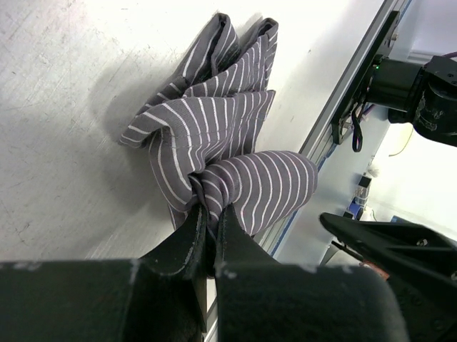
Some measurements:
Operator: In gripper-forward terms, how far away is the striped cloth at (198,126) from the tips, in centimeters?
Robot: Approx. 1.4 centimetres.
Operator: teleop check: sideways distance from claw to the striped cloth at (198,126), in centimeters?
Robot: 0.8 centimetres to the left or so.
